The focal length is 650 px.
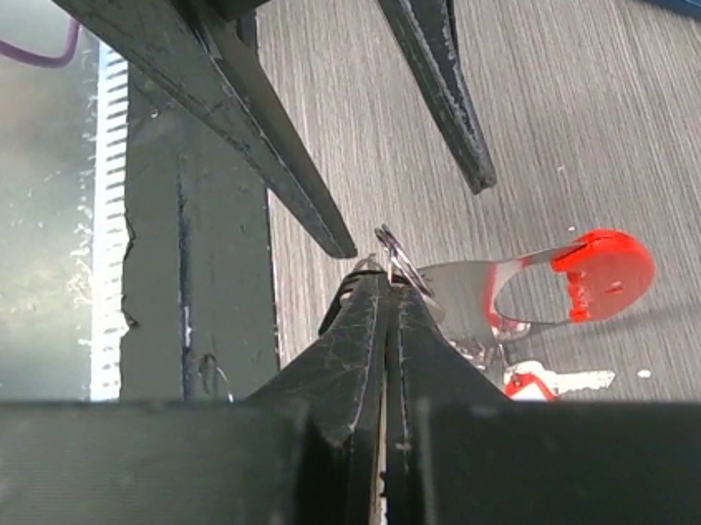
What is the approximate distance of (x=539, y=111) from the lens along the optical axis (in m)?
0.35

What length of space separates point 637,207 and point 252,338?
223mm

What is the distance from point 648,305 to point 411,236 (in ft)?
0.42

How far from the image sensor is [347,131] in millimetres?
393

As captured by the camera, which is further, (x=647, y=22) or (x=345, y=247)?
(x=647, y=22)

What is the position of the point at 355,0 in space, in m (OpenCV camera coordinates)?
(0.003, -0.171, 0.414)

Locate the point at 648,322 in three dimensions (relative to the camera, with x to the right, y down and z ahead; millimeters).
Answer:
(145, 29, 307)

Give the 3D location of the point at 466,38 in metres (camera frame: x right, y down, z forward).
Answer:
(0.070, -0.134, 0.378)

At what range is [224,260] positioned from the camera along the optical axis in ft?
1.31

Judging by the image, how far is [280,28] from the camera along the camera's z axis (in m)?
0.43

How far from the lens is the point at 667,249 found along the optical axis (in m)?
0.31

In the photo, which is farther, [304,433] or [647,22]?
[647,22]

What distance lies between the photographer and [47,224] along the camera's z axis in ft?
1.50

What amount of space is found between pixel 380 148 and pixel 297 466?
351 millimetres

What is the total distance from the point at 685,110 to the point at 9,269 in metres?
0.44

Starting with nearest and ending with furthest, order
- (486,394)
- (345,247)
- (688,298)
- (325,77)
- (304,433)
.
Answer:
(304,433) < (486,394) < (345,247) < (688,298) < (325,77)

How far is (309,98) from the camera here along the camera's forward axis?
40.9 cm

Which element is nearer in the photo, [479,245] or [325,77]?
[479,245]

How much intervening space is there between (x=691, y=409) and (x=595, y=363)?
0.978 ft

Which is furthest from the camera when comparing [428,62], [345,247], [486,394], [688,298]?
[688,298]

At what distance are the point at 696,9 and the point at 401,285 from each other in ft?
0.93

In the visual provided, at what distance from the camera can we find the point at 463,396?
84 millimetres

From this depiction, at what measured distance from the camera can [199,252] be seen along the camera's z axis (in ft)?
1.34
